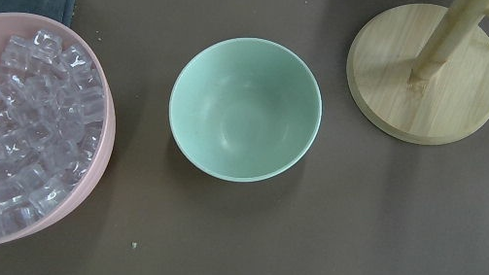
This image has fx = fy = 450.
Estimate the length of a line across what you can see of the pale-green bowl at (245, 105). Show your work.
Physical size ≈ 13.3 cm
Edge pixels: (169, 109), (321, 109)
Size in pixels = 321 − 169 = 152 px
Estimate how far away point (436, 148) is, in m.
0.43
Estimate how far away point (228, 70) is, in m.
0.43
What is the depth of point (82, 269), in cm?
41.3
